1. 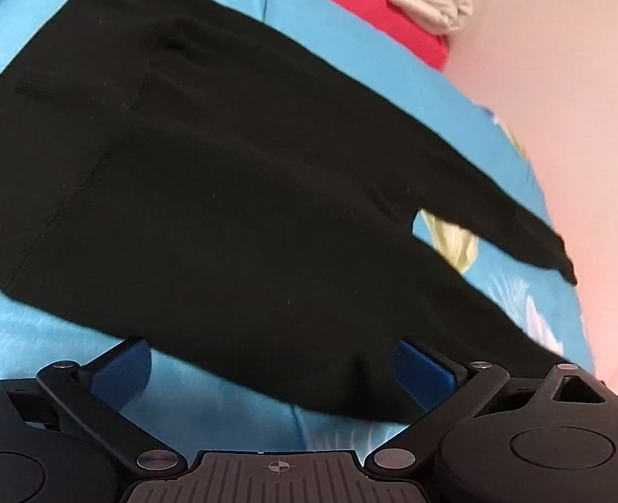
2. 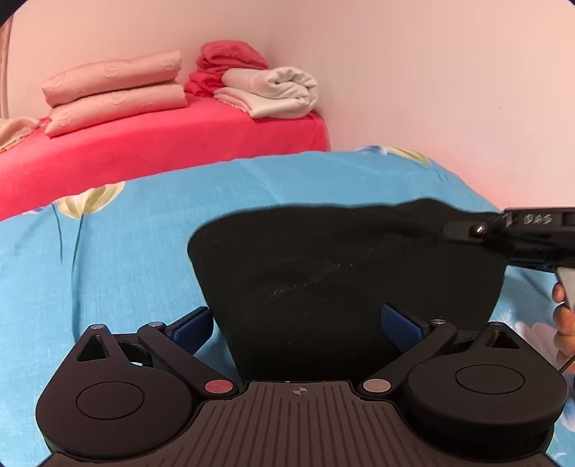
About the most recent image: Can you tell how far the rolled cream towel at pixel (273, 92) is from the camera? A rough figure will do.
699 millimeters
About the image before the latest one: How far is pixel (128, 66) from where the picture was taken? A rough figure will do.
192 millimeters
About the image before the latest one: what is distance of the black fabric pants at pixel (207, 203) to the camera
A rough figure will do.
178 millimeters
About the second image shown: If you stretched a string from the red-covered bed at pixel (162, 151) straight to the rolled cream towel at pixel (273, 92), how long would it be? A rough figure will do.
363 millimeters
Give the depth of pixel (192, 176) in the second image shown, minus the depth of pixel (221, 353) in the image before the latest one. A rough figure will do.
151 millimeters
